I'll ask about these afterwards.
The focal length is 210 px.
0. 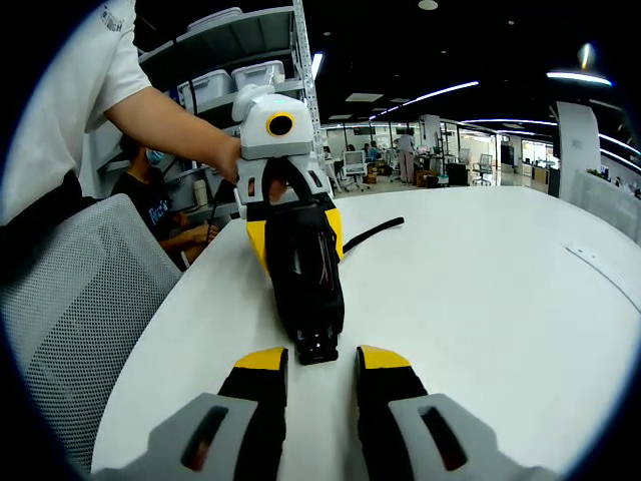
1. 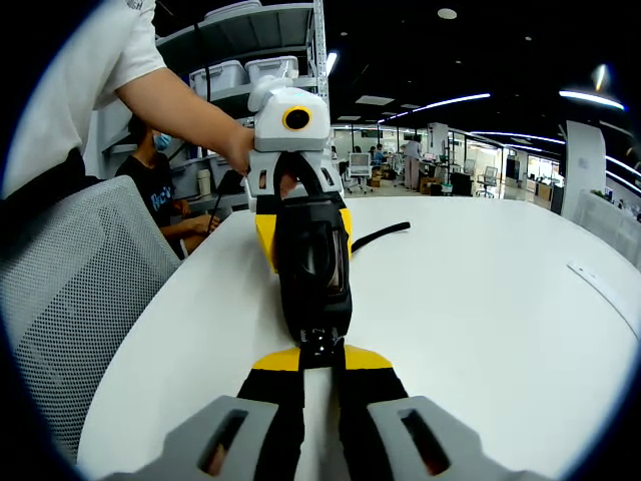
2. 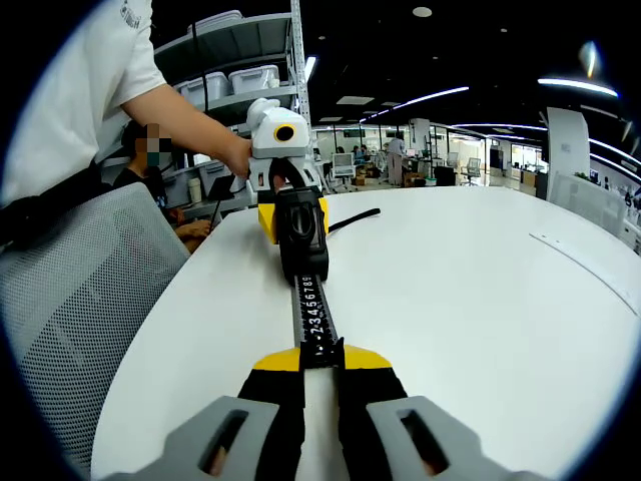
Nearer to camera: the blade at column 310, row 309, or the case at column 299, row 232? blade
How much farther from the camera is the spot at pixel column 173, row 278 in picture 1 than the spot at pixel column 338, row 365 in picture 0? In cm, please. 10.0
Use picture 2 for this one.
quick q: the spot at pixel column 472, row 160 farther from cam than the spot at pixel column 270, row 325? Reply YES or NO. YES
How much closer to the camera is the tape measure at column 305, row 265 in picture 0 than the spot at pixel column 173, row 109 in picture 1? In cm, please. 6.9
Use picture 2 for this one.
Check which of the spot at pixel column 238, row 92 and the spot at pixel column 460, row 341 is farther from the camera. spot at pixel column 238, row 92
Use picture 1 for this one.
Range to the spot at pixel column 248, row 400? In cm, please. 5.7
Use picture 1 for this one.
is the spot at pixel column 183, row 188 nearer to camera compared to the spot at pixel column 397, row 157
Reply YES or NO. YES
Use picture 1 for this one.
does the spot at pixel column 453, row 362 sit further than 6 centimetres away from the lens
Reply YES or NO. YES
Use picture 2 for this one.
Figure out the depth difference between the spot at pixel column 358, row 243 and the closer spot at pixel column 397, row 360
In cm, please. 16.6
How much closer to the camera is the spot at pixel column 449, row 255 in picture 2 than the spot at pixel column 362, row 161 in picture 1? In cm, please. 352.7
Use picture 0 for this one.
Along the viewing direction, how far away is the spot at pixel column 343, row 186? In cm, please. 420.1
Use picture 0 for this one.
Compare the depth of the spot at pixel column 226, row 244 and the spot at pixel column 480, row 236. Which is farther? spot at pixel column 226, row 244
